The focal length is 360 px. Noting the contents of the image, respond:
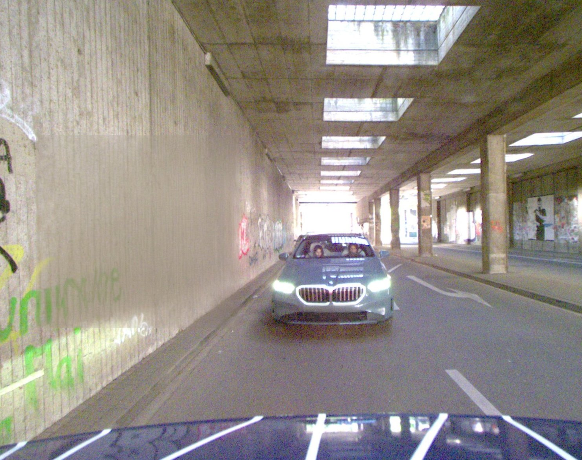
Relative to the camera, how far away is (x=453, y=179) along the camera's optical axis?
2523cm

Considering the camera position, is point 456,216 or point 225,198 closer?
point 225,198

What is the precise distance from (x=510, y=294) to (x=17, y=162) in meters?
8.82

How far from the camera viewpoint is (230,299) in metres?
8.60

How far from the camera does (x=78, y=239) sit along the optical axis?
11.1 feet

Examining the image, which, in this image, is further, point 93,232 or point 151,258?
point 151,258

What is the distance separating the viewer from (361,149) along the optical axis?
14597 mm

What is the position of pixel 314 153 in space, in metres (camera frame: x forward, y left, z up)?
(15.11, -1.04, 3.21)

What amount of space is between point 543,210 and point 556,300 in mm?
16859

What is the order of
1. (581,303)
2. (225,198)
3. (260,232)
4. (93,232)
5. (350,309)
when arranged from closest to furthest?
(93,232) < (350,309) < (581,303) < (225,198) < (260,232)

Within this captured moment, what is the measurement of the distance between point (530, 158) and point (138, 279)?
18538mm

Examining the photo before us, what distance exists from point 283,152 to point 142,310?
38.0 ft

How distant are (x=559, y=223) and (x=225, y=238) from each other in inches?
767

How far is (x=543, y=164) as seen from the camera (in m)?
18.1

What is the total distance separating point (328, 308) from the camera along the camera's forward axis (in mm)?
4901

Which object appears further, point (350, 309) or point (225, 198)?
point (225, 198)

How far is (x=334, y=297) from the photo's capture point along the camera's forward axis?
16.0ft

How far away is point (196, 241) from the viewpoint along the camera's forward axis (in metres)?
6.36

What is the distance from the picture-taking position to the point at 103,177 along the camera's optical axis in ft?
12.4

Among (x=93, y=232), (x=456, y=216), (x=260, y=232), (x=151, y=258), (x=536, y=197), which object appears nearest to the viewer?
(x=93, y=232)

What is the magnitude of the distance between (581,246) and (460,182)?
33.2 ft

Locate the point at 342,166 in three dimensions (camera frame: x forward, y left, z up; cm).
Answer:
(1842, -273, 324)

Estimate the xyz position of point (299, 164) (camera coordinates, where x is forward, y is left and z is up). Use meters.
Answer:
(17.94, -0.49, 3.24)
